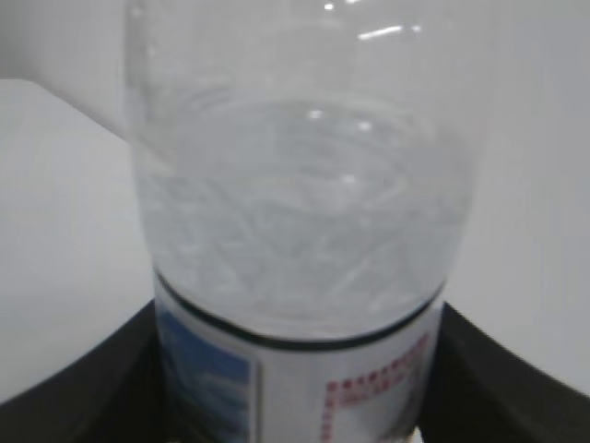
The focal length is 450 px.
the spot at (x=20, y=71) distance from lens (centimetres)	63.5
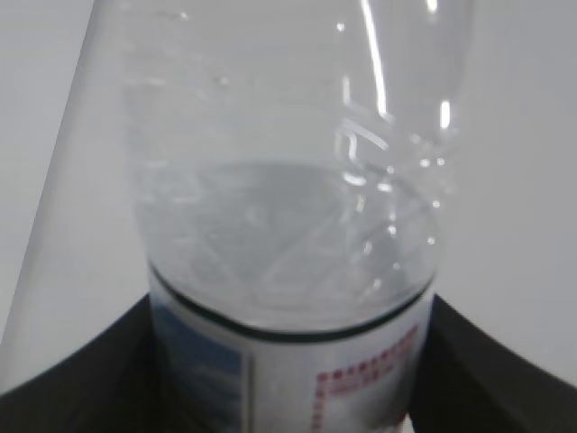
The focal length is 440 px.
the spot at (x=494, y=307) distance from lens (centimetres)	29.8
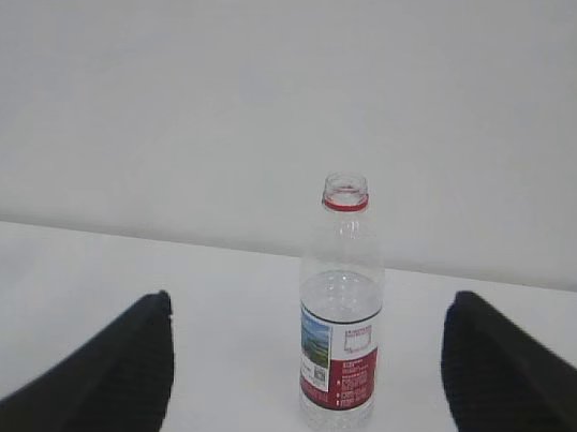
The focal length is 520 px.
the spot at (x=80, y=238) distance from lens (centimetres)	69.5
